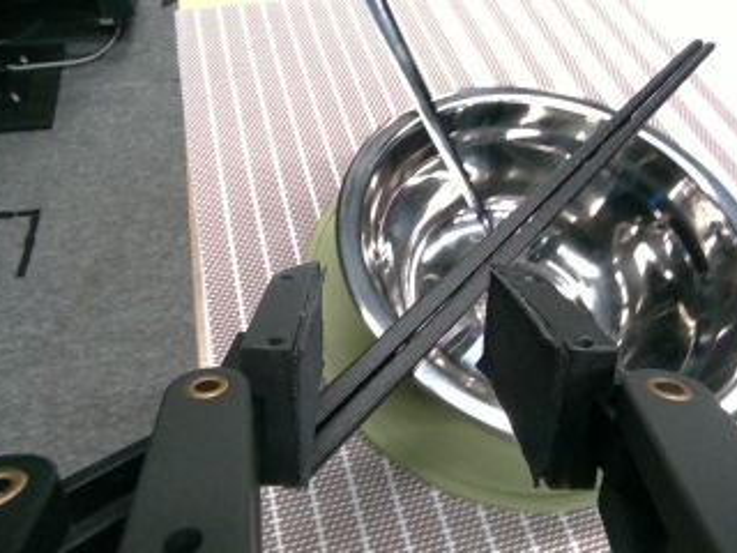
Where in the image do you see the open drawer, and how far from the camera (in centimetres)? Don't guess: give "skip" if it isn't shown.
skip

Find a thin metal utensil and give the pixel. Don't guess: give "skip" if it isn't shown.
<427, 111>

